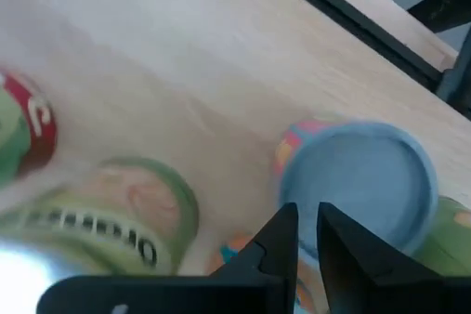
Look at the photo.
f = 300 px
- Looking down the gripper's axis, how far ahead of the tips is the green-labelled can at <470, 247>? Tell me briefly.
- About 1.4 centimeters, forward only.
- Would you need to slide right to line up with the green-labelled can at <470, 247>?
- Yes
- Which direction, up or down in its own view, must the hand go to point right at the green-labelled can at <470, 247>? Tell me briefly.
- In the picture, down.
